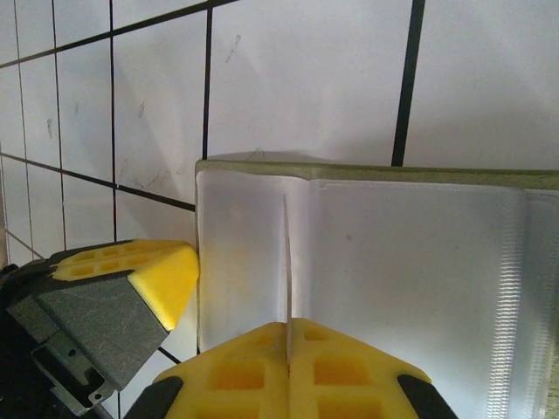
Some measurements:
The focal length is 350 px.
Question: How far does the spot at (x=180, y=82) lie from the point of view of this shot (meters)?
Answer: Estimated at 0.181 m.

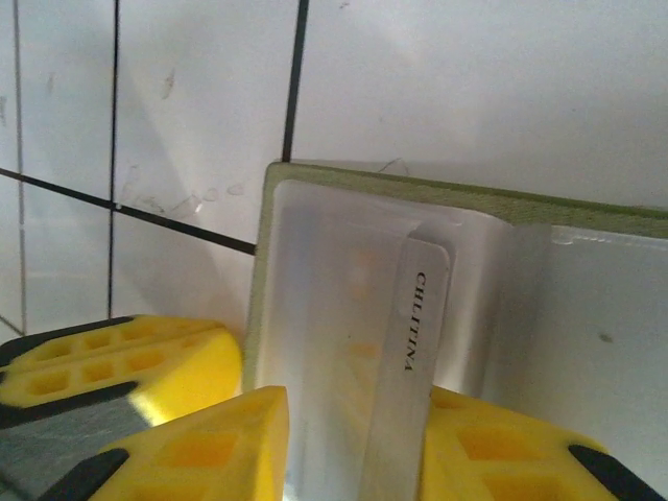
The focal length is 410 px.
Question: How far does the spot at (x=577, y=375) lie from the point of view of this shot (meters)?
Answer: Estimated at 0.077 m.

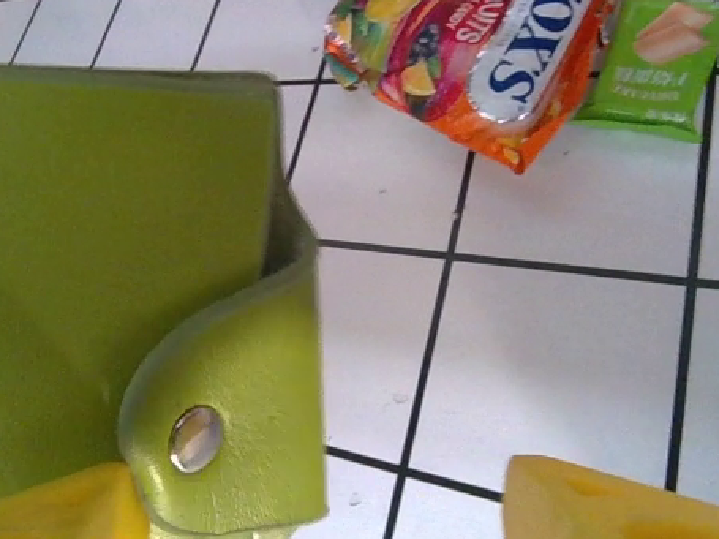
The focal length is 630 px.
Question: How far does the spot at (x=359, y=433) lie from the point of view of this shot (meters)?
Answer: Estimated at 0.283 m.

